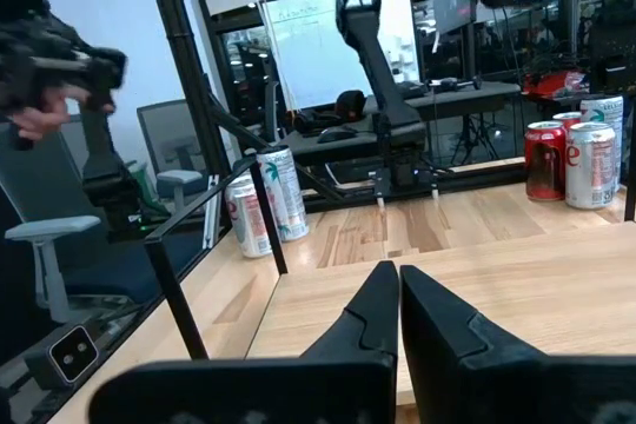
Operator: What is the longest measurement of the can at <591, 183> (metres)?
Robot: Approx. 0.126 meters
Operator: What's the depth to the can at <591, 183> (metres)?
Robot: Approx. 0.554 meters
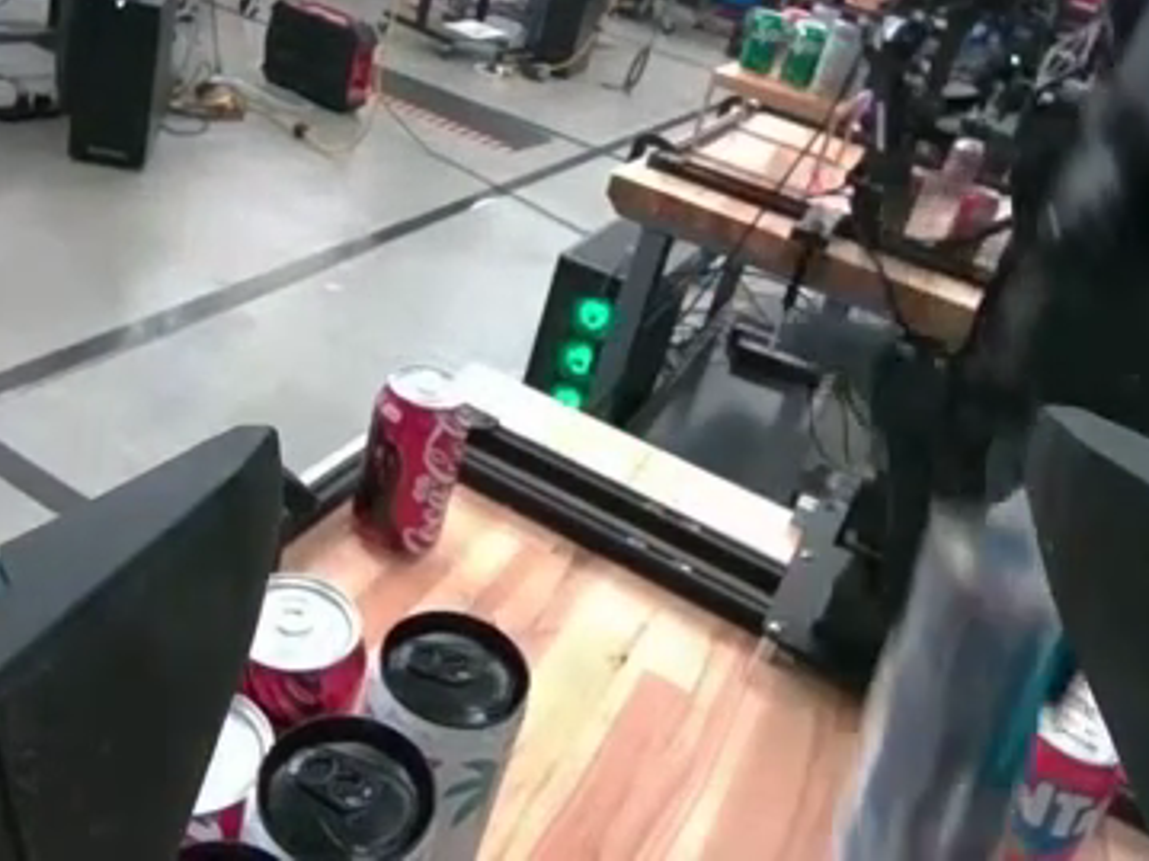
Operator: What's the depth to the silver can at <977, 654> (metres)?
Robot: Approx. 0.303 meters
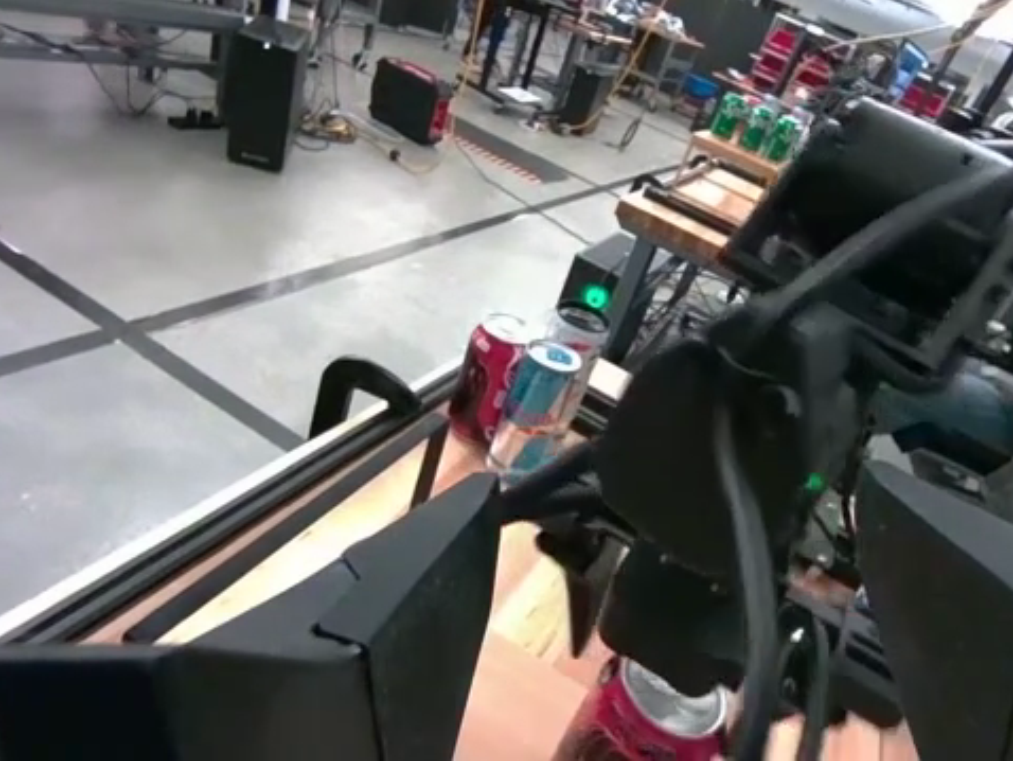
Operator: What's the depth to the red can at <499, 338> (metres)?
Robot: Approx. 0.633 meters
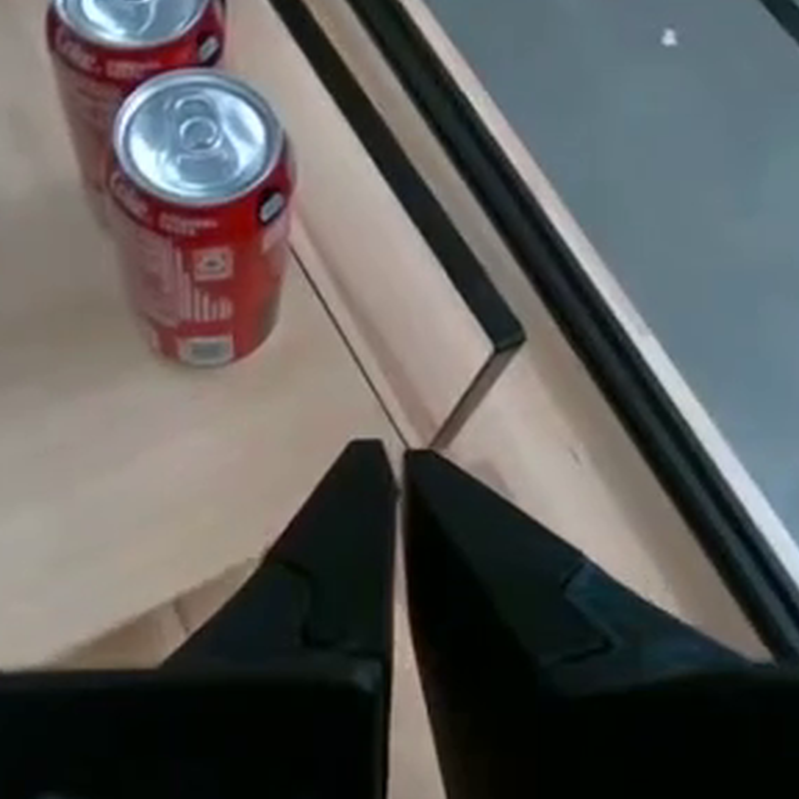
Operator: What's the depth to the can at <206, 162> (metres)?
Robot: Approx. 0.289 meters
